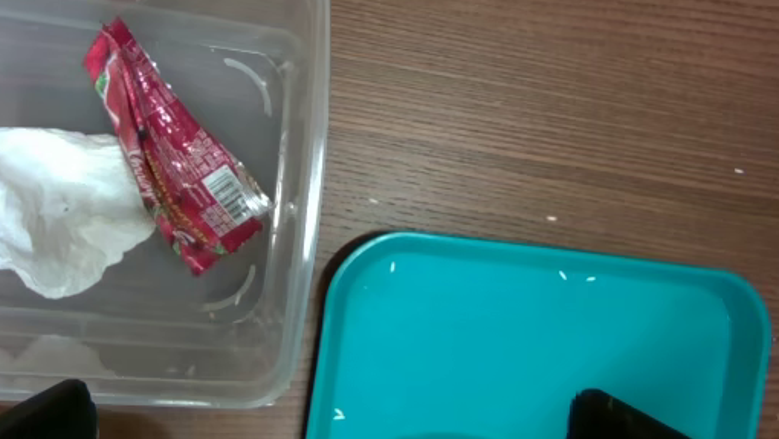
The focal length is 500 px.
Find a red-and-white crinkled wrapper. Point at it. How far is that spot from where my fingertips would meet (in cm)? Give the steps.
Where the fingertips would meet: at (328, 408), depth ≈ 9.5 cm
Red-and-white crinkled wrapper: at (206, 202), depth ≈ 27.9 cm
Ahead = object depth − fingertip depth = 27.9 − 9.5 = 18.4 cm
Right of the fingertips ≈ -7.0 cm
Down from the fingertips ≈ -5.0 cm
Distance = √(ahead² + right² + down²) = √(18.4² + (-7.0)² + (-5.0)²) = 20.3 cm
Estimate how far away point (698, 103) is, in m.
0.335
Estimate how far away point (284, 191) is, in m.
0.300
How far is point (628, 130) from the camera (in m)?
0.329
